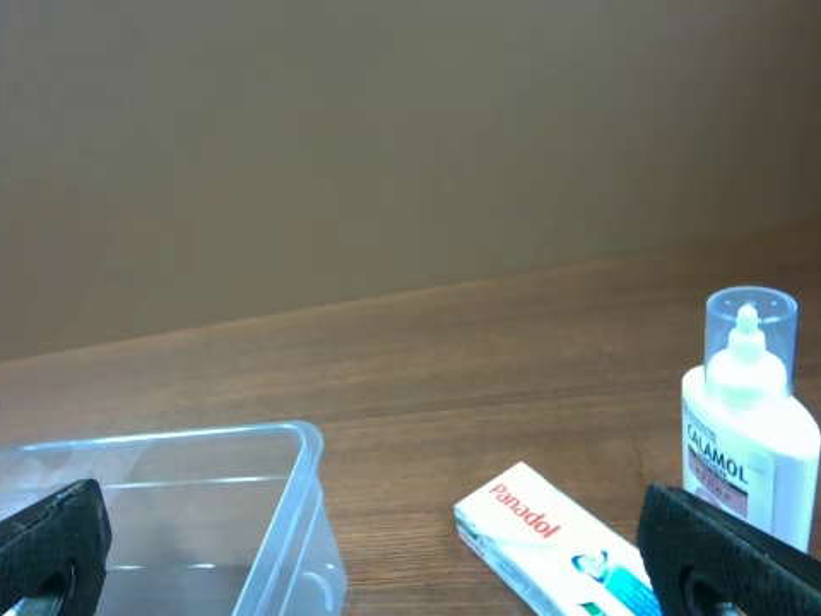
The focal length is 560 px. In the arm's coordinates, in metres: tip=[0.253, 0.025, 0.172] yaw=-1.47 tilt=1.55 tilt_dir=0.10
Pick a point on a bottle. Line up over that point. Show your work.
Bottle: at (753, 442)
Where the gripper would land: below the picture
Gap right in the picture ≈ 0.122 m
Gap up in the picture ≈ 0.098 m
Picture right, in the arm's axes = (cos(yaw), sin(yaw)) = (cos(-1.47), sin(-1.47)) = (0.101, -0.995)
Picture up, in the arm's axes = (-sin(yaw), cos(yaw)) = (0.995, 0.101)
Move = gap right × picture right + gap up × picture up = 0.122 × (0.101, -0.995) + 0.098 × (0.995, 0.101) = (0.110, -0.111) m
Goal = tip + move = (0.253, 0.025) + (0.110, -0.111) = (0.363, -0.086) m
Distance to move = √(0.110² + (-0.111)²) = 0.156 m
Lined up already (within 0.02 m)? 0.156 ≥ 0.02, so no
